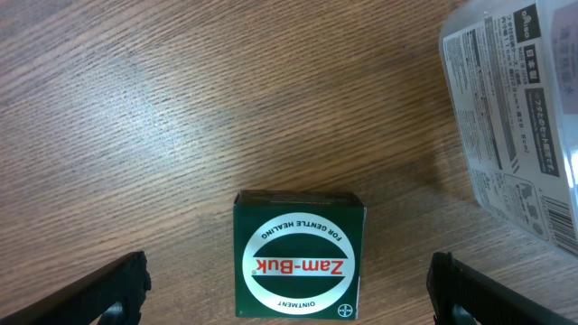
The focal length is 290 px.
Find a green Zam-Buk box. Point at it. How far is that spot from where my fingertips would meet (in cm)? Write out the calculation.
Where the fingertips would meet: at (286, 266), depth ≈ 9.5 cm
Green Zam-Buk box: at (298, 228), depth ≈ 14.2 cm
Ahead = object depth − fingertip depth = 14.2 − 9.5 = 4.7 cm
Right of the fingertips ≈ 0.5 cm
Down from the fingertips ≈ -0.2 cm
Total distance = √(ahead² + right² + down²) = √(4.7² + 0.5² + (-0.2)²) = 4.7 cm
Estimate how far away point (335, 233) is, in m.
0.142
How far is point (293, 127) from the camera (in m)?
0.157
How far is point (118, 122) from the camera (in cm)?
15.8
